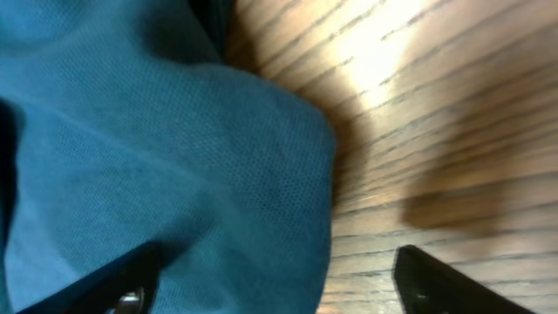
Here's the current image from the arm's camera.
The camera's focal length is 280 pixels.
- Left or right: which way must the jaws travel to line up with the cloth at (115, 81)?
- Left.
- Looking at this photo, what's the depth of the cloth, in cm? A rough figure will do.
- 8 cm.
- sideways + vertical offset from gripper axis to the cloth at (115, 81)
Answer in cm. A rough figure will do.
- 5 cm to the left, then 6 cm up.
